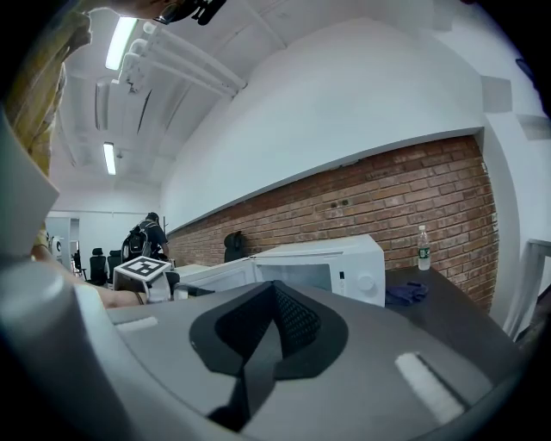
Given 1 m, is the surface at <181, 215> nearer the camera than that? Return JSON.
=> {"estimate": false}
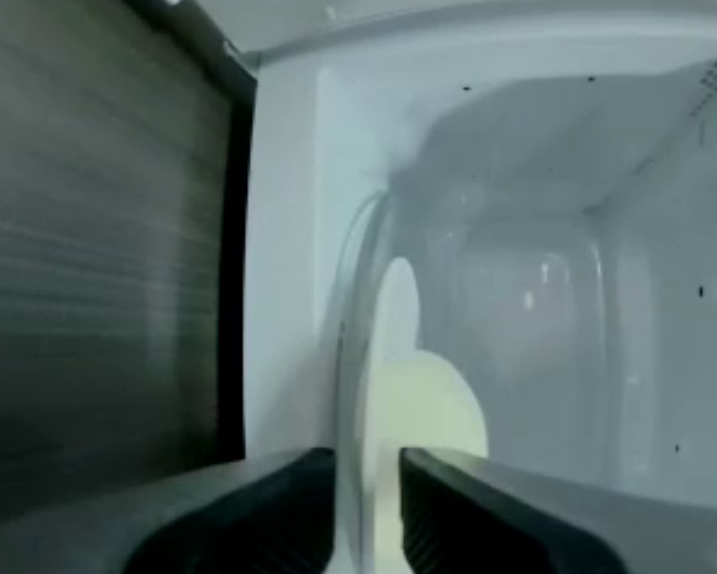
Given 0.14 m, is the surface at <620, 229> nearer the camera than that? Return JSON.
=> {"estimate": false}
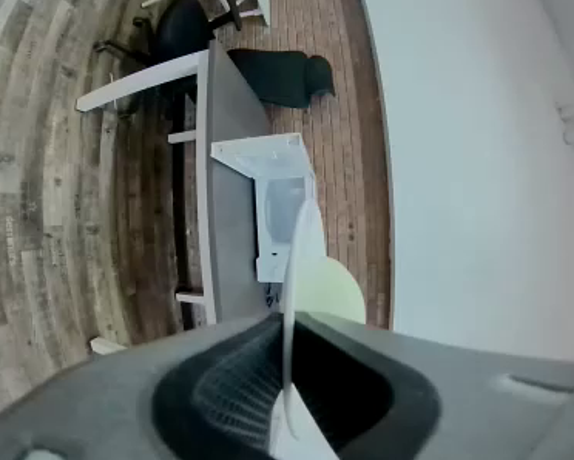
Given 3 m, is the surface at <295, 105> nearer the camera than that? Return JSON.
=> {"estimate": true}
